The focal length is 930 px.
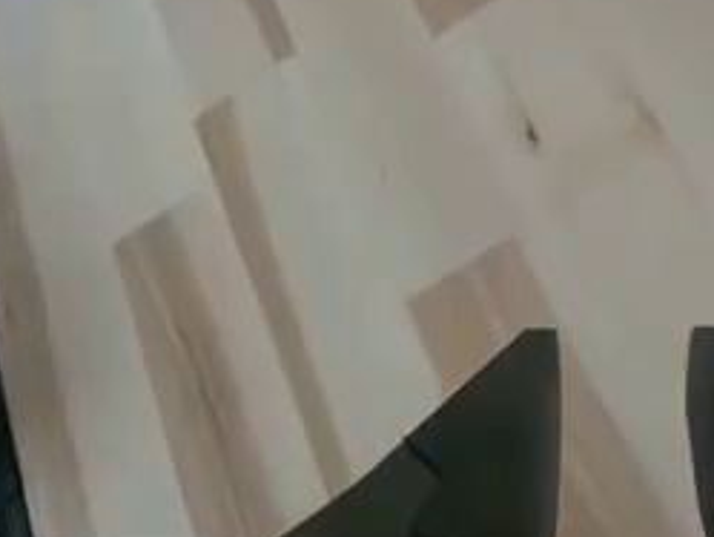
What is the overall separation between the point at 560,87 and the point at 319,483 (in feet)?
0.440

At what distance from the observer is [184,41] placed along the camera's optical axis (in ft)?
1.141

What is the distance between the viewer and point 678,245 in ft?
0.795

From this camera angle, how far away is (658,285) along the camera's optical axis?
242mm

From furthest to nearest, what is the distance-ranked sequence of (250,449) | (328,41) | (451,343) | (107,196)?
(107,196) → (328,41) → (250,449) → (451,343)

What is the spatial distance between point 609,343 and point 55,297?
0.637ft

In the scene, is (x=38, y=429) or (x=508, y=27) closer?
(x=508, y=27)

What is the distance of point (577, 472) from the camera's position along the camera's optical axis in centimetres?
24.1

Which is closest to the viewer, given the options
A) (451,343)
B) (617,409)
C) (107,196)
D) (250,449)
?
(617,409)

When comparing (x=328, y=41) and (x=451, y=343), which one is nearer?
(x=451, y=343)

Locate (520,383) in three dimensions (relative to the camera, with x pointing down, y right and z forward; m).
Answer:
(0.011, 0.016, 0.089)

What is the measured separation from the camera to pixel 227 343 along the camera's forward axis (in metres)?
0.305

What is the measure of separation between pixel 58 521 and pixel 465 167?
0.168 meters

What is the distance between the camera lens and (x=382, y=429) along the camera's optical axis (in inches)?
10.71

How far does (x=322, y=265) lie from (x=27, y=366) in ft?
0.372

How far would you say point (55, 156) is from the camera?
1.190 feet

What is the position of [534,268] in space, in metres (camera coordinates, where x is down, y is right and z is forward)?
(0.000, 0.050, 0.261)

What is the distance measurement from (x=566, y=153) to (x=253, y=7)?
133 mm

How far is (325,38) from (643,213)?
12.8 centimetres

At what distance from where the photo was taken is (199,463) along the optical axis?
299 mm

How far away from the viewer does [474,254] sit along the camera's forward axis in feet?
0.890

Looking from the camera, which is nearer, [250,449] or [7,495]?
[250,449]

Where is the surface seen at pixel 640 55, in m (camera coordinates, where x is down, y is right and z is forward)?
(-0.062, 0.082, 0.261)
